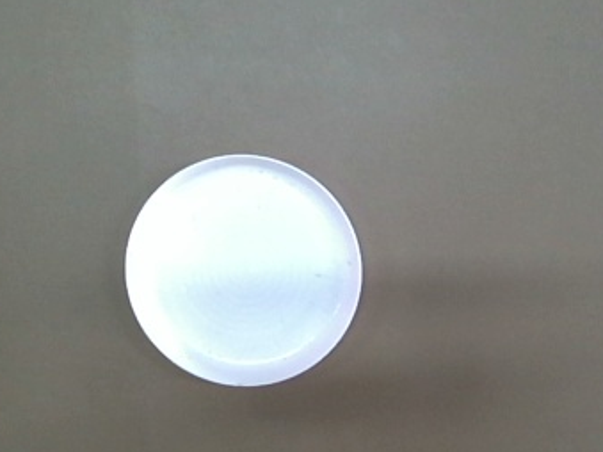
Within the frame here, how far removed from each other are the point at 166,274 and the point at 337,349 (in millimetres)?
152

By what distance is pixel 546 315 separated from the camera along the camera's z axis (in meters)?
0.559

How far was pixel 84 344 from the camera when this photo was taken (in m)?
0.573

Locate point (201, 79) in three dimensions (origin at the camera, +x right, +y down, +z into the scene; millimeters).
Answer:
(-76, -112, 549)

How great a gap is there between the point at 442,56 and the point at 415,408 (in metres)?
0.287

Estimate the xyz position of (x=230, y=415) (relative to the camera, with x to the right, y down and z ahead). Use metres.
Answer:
(-0.060, 0.161, 0.576)

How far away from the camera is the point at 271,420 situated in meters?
0.575

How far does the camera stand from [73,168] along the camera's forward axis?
559 millimetres

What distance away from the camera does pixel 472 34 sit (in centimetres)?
53.9

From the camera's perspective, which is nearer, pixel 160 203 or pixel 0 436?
pixel 160 203

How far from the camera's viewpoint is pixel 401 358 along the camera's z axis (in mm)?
566

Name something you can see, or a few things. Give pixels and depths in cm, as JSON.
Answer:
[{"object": "pink plate", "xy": [242, 273], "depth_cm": 56.1}]

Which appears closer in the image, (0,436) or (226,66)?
(226,66)

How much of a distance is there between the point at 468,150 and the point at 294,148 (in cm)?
13.8

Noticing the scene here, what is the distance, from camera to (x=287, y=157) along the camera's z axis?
0.553 m

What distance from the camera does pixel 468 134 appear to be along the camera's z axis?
1.793 feet

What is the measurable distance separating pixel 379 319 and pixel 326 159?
13.7 cm
